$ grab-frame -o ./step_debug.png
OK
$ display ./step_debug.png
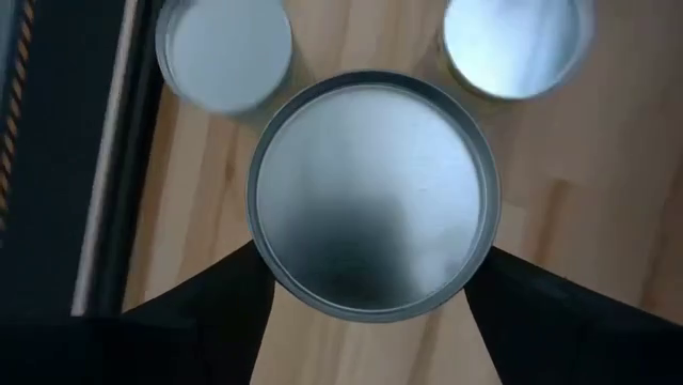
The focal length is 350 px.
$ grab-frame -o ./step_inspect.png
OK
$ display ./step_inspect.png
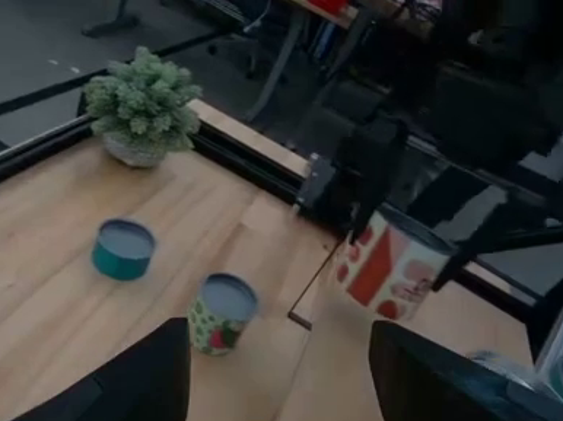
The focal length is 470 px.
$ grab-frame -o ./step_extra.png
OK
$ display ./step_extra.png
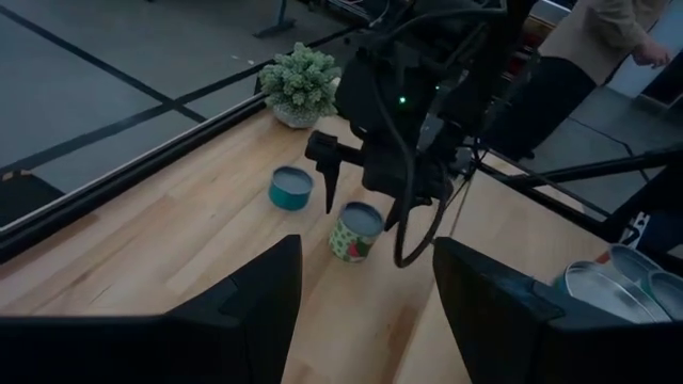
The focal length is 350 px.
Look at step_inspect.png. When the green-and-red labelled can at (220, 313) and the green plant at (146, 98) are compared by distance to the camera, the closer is the green-and-red labelled can.
